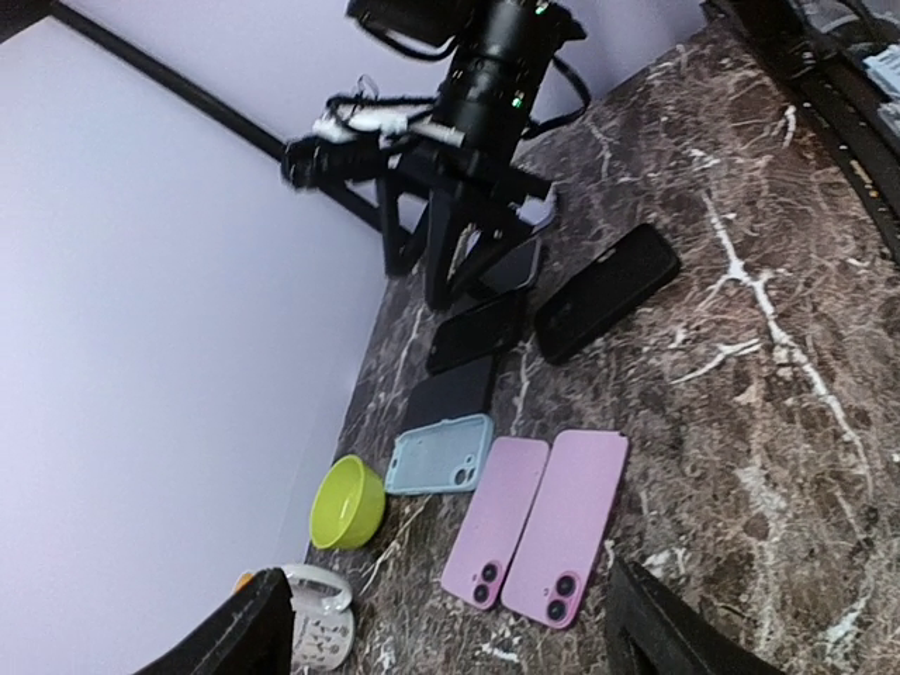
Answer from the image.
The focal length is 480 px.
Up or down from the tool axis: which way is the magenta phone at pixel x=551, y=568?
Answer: Down
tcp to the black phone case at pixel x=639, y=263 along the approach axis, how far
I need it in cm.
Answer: About 31.9 centimetres
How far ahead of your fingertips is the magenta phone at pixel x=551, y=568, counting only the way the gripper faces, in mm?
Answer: About 152 millimetres
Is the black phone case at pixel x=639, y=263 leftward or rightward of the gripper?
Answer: Right
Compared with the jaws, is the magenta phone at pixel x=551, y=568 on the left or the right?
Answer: Right
